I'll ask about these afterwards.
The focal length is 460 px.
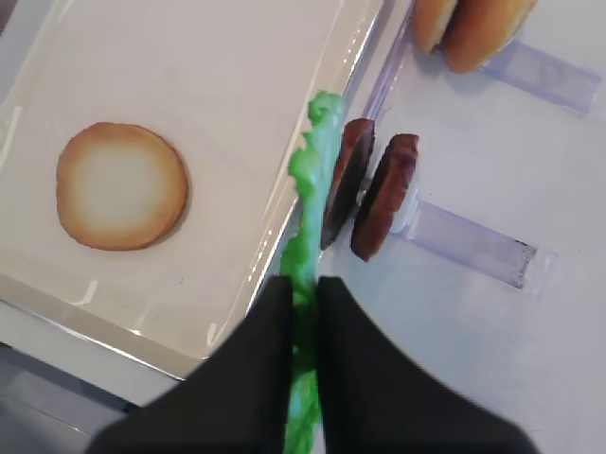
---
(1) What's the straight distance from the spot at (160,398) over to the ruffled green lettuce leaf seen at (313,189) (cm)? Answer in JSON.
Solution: {"answer_cm": 7}
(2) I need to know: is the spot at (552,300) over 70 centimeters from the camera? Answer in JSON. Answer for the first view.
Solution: {"answer": false}
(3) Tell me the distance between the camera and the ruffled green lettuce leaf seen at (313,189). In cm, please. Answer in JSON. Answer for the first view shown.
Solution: {"answer_cm": 12}
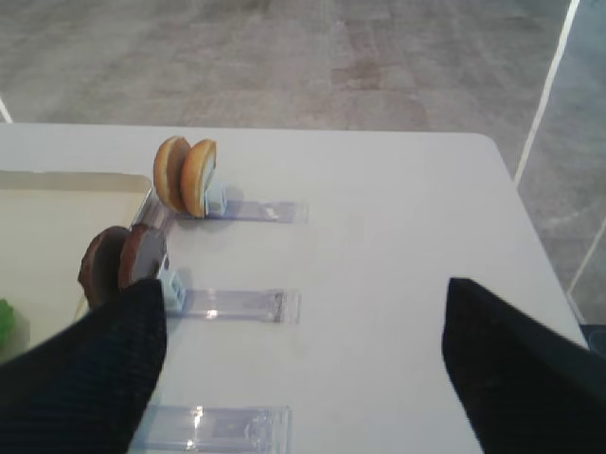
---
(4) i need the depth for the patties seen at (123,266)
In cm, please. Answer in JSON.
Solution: {"answer_cm": 41}
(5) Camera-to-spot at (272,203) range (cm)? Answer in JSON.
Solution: {"answer_cm": 60}
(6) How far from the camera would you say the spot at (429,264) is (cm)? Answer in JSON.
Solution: {"answer_cm": 52}
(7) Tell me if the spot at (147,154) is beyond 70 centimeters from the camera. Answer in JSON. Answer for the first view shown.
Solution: {"answer": false}
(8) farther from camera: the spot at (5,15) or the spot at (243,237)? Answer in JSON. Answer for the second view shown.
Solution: {"answer": "spot at (5,15)"}
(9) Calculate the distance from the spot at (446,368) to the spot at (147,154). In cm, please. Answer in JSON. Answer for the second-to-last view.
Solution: {"answer_cm": 28}
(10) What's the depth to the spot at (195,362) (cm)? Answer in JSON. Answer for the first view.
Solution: {"answer_cm": 35}
